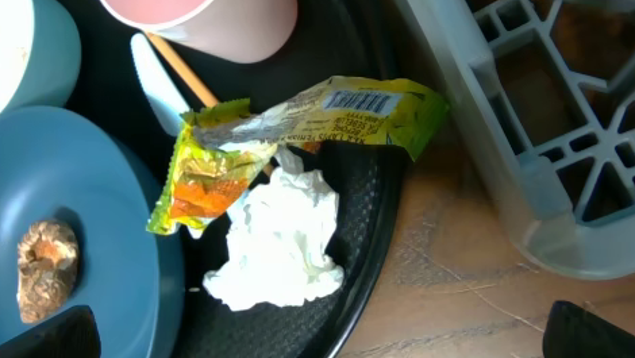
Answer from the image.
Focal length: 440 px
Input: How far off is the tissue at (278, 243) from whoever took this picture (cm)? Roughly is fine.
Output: 21 centimetres
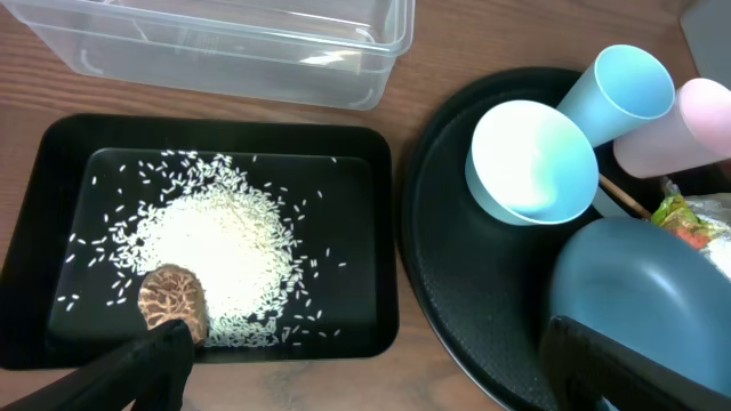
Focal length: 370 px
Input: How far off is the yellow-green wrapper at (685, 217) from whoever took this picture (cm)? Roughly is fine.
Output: 34 centimetres
